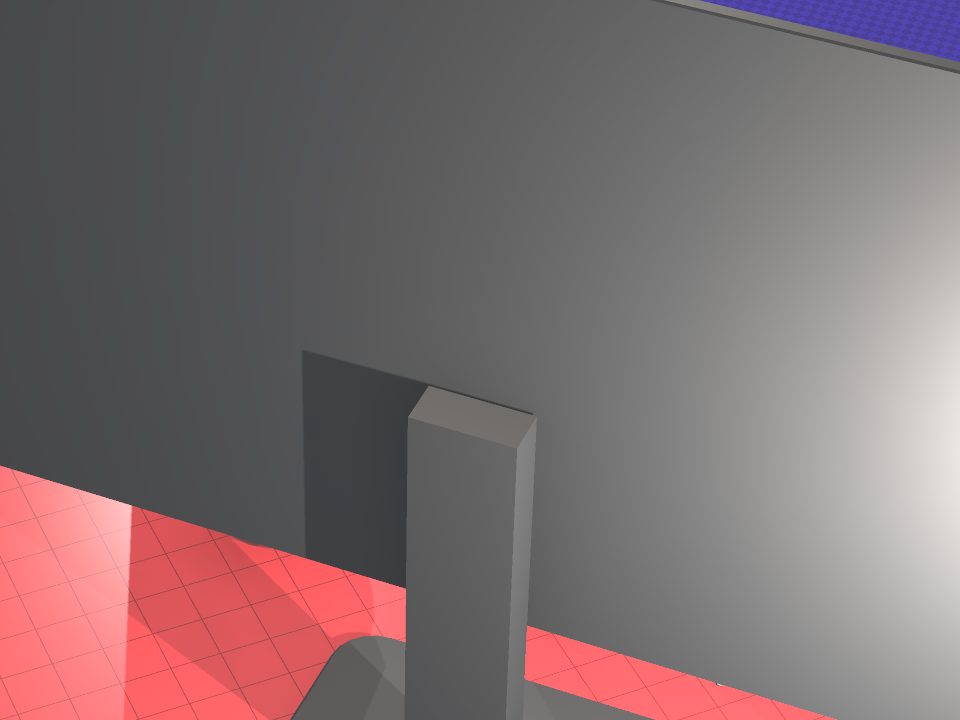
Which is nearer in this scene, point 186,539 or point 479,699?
point 479,699

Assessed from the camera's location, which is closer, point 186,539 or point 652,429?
point 652,429

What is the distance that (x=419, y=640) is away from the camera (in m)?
1.489

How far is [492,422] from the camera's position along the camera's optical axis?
4.589 ft

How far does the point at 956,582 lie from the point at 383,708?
15.19 inches

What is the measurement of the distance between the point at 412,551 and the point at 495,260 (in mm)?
172

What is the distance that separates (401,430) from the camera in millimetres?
1445

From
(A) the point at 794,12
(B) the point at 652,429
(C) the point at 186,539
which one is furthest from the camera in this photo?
(A) the point at 794,12

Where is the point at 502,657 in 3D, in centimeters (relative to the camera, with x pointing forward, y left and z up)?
(147.3, -1.1, -14.6)

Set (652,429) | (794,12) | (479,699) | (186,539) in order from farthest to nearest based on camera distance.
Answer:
(794,12) > (186,539) > (479,699) > (652,429)

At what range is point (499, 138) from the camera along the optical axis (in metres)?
1.315

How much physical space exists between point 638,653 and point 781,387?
19.8 centimetres

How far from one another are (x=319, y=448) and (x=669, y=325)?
0.219 meters

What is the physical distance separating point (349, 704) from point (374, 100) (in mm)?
426

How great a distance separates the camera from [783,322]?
1.315 metres

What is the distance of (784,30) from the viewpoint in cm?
122.5

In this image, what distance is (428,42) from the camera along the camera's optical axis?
1299 millimetres

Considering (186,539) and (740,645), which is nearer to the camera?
(740,645)

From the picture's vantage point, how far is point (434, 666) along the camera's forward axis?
1.496 m

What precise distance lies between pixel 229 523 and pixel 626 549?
22.1 centimetres

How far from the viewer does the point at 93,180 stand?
1426 mm

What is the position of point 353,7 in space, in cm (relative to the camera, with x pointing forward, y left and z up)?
(130.3, 5.5, 15.3)

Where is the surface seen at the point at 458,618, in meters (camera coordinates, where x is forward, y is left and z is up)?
(1.469, 0.011, -0.127)
